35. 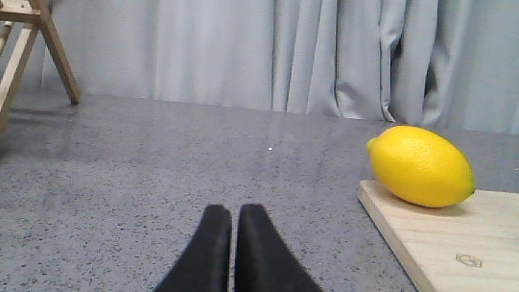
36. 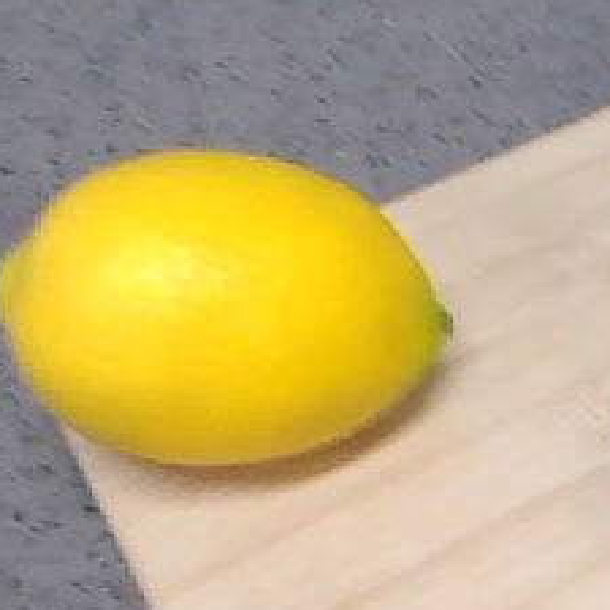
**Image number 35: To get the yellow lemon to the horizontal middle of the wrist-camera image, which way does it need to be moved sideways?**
left

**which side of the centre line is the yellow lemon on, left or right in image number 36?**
left

